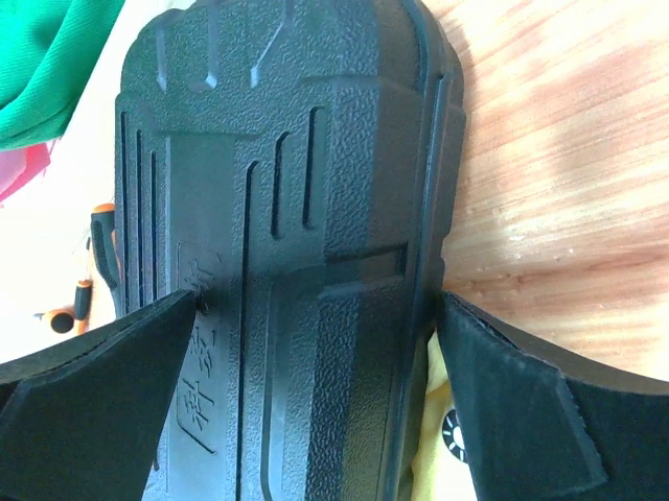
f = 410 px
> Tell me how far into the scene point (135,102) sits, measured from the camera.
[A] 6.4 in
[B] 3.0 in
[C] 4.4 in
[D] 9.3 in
A
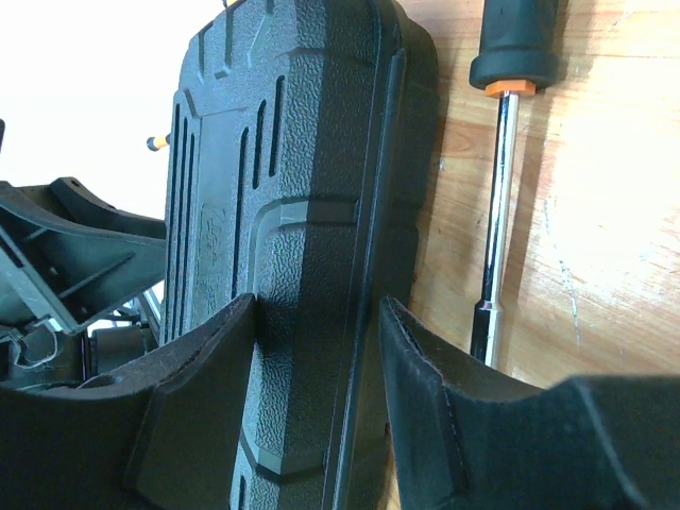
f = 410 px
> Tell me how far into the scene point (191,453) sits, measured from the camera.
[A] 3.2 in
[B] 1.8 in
A
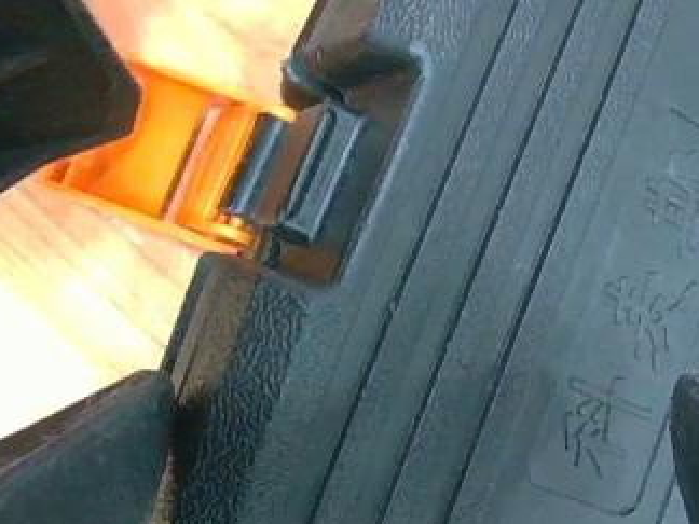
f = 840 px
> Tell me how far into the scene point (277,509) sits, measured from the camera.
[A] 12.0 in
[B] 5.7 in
B
